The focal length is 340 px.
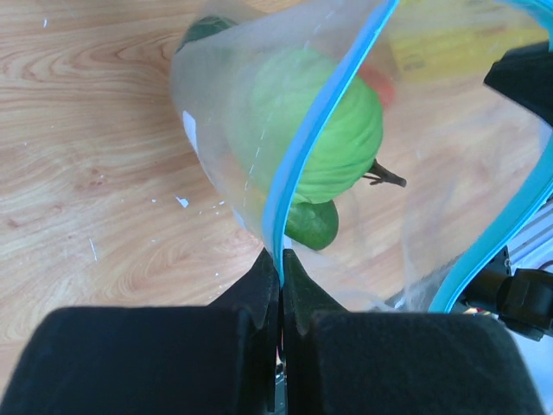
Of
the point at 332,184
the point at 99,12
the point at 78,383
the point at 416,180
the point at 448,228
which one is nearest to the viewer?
the point at 78,383

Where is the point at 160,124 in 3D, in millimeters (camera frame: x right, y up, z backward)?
(-119, 85, -330)

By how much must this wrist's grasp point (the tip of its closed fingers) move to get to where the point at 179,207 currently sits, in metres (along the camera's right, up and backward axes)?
(-0.104, 0.021, -0.196)

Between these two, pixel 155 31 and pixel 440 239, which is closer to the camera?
pixel 155 31

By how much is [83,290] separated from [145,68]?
0.716ft

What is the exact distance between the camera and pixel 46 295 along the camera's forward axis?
0.301m

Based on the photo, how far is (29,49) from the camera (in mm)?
280

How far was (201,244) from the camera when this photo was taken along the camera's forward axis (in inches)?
14.11

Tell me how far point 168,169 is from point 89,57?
11.9 cm

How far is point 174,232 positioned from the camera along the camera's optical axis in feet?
1.132

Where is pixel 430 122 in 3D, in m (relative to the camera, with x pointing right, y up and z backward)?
(0.215, 0.127, -0.484)

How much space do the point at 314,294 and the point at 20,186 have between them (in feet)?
1.008

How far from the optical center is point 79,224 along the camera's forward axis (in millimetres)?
307

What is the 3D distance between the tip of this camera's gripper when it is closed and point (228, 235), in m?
0.228

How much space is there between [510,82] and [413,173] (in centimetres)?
35.1

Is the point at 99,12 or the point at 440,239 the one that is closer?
the point at 99,12

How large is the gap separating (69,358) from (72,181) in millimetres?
322

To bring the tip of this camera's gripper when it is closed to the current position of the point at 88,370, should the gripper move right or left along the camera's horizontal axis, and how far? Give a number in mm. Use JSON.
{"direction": "left", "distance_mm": 17}

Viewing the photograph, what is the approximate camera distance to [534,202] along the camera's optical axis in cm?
15.4

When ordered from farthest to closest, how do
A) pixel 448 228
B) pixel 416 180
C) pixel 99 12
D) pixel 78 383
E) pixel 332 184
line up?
pixel 448 228 > pixel 416 180 > pixel 99 12 > pixel 332 184 > pixel 78 383

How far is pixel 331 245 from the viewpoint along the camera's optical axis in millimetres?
429

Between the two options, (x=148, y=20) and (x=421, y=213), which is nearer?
(x=148, y=20)

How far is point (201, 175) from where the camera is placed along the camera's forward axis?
35.2 cm

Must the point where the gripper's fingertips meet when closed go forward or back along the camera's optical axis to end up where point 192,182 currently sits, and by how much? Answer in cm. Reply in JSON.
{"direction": "forward", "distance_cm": 19.9}

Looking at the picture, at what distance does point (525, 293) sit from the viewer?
437mm

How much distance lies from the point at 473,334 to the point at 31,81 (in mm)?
361

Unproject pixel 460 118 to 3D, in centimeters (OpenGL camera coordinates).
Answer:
(27.3, 14.1, -51.0)
